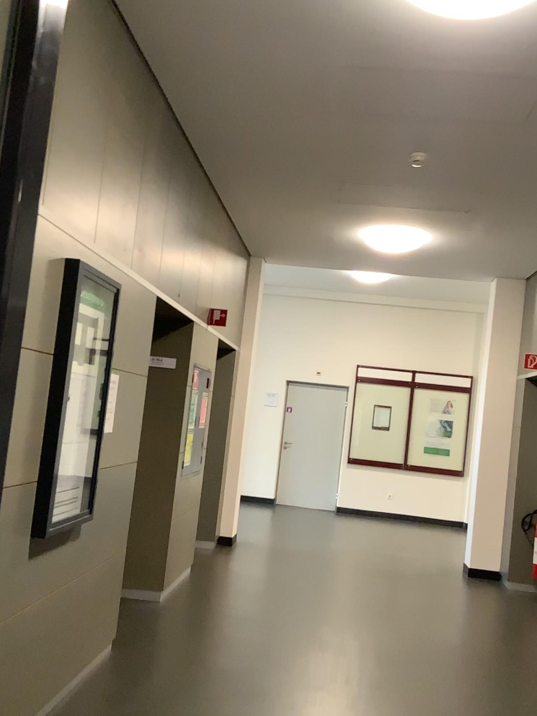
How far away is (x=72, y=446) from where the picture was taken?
3.08m

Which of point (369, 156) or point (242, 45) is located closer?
point (242, 45)

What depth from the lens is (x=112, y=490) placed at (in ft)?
12.2

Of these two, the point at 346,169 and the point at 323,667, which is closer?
the point at 323,667

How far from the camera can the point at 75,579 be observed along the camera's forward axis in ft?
10.9

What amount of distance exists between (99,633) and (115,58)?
2.81 meters

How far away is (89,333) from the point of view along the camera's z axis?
316cm

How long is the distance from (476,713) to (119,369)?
2.56 m

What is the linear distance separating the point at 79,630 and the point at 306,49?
2.91 meters

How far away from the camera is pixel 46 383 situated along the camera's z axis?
2788 mm

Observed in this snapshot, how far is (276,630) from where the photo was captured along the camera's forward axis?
4668 mm

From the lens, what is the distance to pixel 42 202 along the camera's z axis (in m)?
2.70

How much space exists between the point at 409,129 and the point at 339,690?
3.07m

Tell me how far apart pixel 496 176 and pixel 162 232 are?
210 centimetres

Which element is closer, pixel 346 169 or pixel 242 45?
pixel 242 45

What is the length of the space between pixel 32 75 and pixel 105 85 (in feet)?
6.55

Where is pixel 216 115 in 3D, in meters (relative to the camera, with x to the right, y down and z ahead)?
(-0.29, -1.37, 4.08)

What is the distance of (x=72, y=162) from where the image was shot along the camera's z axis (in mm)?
2851

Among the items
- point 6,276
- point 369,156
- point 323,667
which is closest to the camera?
point 6,276

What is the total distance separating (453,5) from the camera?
274 centimetres

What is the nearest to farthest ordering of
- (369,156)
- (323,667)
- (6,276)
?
(6,276), (323,667), (369,156)

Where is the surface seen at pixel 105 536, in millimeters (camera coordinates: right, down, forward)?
(-841, 925, 3678)

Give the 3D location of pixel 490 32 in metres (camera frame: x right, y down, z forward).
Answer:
(0.91, -1.33, 2.94)
